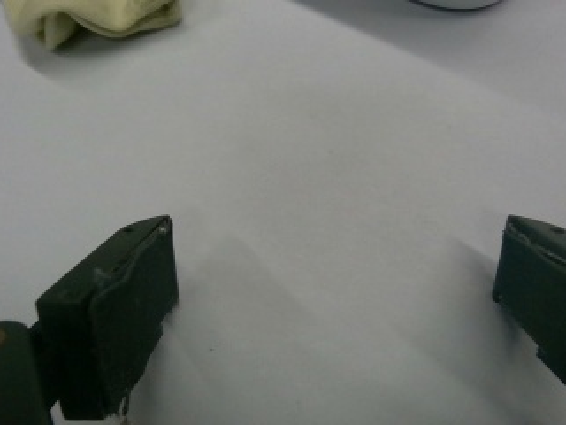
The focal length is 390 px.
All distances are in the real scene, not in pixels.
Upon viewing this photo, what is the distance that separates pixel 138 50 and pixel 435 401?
15.5 centimetres

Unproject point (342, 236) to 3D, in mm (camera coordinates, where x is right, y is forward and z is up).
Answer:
(17, 110, -7)

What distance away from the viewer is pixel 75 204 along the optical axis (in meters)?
0.121

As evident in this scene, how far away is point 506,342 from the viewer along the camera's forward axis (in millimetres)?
94

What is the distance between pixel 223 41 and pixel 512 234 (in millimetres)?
124

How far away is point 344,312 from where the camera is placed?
0.100 m

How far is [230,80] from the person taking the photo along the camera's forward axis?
0.140 meters

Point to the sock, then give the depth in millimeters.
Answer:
(91, 20), 141 millimeters

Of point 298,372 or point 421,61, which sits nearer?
point 298,372

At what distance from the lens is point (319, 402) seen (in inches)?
3.58

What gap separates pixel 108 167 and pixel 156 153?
0.051 ft

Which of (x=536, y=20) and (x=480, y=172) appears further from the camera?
(x=536, y=20)

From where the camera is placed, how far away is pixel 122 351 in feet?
0.225

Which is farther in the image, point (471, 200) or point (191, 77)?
point (191, 77)

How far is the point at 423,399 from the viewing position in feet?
0.295

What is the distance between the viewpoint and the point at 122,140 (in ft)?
0.429

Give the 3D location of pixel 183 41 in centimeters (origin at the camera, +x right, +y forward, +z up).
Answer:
(-3.9, 15.2, 6.7)

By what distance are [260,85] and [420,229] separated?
7.5cm
